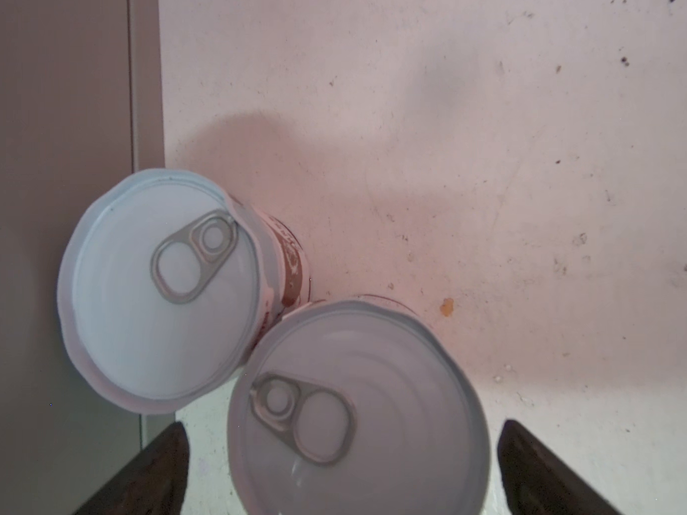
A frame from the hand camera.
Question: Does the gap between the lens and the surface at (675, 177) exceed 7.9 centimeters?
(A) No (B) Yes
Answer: (B)

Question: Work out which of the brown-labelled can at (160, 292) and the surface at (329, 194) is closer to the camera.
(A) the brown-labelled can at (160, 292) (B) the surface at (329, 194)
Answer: (A)

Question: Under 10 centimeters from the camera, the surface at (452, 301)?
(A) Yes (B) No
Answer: (B)

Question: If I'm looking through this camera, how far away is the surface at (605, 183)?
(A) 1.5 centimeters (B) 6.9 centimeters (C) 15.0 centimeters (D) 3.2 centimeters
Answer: (C)

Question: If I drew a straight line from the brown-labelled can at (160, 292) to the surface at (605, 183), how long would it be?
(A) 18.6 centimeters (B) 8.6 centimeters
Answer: (A)

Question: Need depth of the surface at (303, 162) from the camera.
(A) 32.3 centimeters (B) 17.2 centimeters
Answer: (B)

